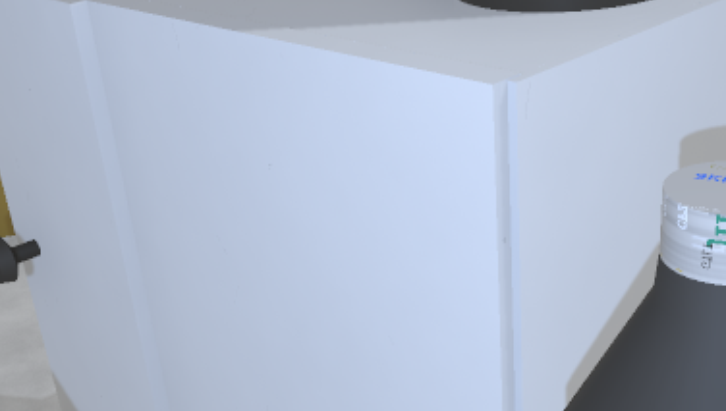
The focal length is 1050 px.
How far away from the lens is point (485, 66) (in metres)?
0.329

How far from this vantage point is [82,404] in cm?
64.9

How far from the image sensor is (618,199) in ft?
1.205

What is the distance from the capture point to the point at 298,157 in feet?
1.299

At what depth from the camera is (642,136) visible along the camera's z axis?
1.205ft
